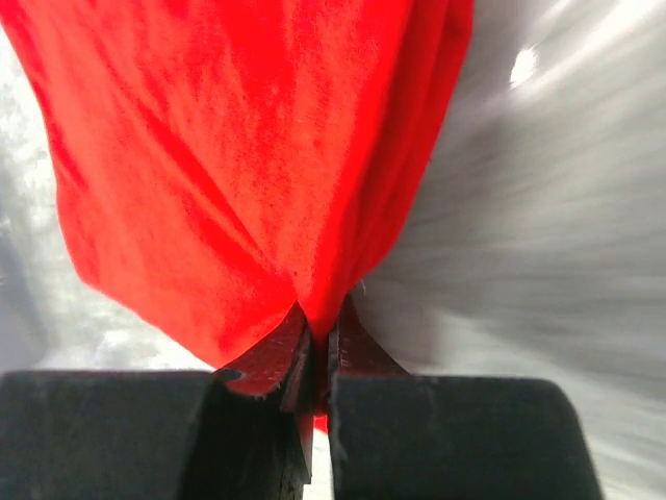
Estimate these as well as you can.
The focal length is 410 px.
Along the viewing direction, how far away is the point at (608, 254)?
Approximately 10.4 cm.

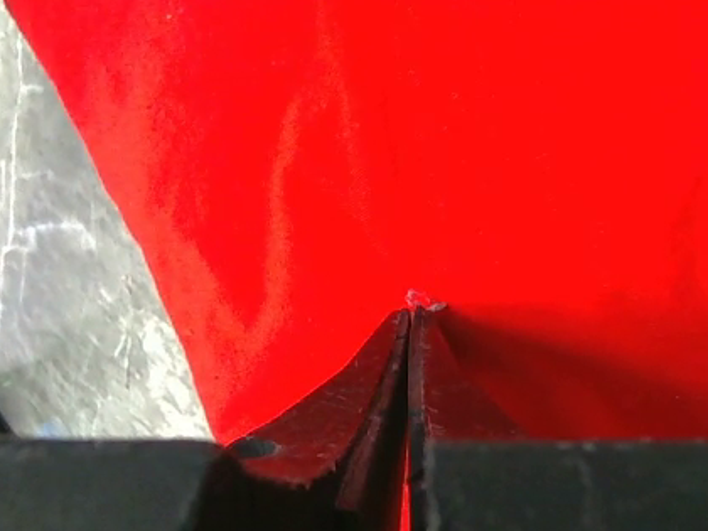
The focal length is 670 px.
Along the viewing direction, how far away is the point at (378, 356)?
Approximately 11.4 cm.

